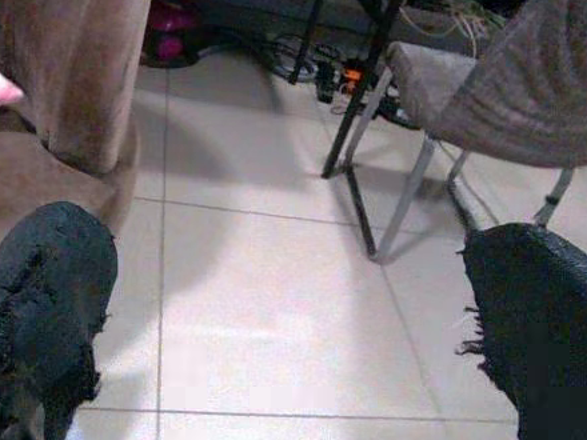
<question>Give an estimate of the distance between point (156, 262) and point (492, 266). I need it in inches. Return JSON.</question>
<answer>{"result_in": 45.5}</answer>
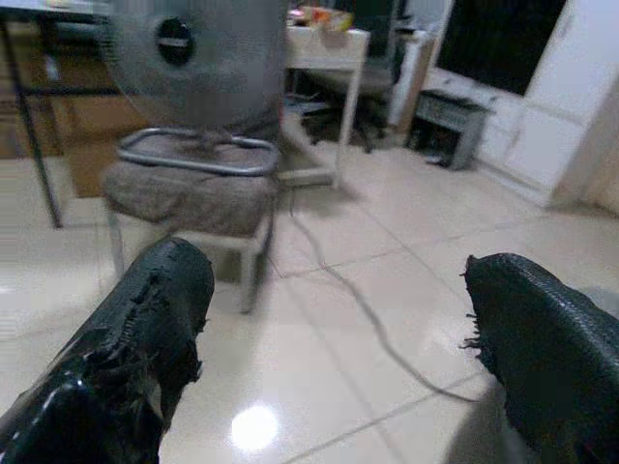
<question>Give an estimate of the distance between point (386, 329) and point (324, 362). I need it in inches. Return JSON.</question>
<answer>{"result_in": 9.4}</answer>
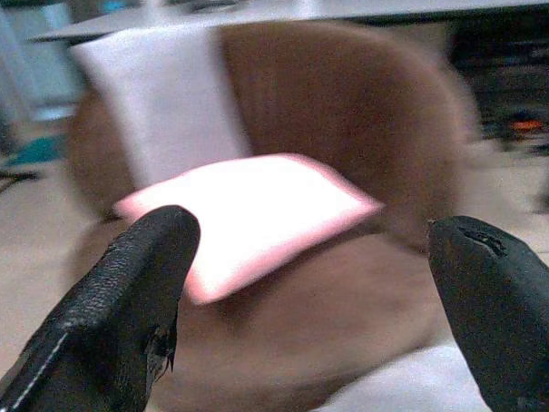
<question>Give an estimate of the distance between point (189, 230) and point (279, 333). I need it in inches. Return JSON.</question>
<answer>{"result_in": 20.0}</answer>
